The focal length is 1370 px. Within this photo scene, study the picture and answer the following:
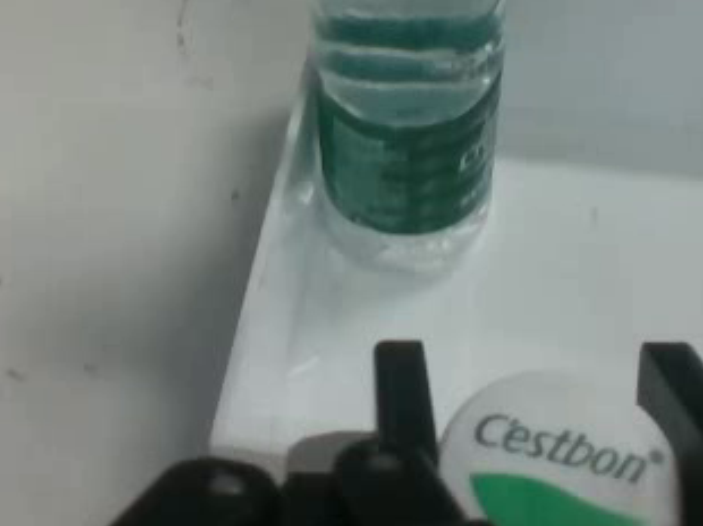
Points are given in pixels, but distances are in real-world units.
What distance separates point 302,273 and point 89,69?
0.473 feet

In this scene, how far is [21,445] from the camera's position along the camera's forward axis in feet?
1.54

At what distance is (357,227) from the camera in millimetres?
478

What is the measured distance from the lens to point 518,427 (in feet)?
0.56

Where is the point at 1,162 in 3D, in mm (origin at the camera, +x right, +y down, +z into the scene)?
(-138, -40, 537)

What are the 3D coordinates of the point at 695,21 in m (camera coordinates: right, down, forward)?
(0.120, -0.085, 0.480)

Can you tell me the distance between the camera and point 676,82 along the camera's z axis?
50.8cm

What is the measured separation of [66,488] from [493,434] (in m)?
0.32

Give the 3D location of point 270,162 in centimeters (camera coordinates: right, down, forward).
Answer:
(-3.1, -3.9, 53.3)

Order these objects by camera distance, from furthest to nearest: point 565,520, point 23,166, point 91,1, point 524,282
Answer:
point 91,1, point 23,166, point 524,282, point 565,520

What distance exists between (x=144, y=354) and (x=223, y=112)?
113mm

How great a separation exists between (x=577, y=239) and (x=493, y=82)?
103 millimetres

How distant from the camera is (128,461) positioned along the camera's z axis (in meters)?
0.47

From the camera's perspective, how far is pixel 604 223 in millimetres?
511

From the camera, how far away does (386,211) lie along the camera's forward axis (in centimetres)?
46.0

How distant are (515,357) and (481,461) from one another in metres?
0.32

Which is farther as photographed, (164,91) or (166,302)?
(164,91)

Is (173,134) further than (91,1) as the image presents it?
No

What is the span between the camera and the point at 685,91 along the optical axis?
511mm

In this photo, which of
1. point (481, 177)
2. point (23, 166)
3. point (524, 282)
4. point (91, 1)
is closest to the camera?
point (481, 177)

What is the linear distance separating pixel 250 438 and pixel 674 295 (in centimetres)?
17.2

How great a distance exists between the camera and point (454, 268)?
0.50 m

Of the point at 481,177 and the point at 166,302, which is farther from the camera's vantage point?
the point at 166,302
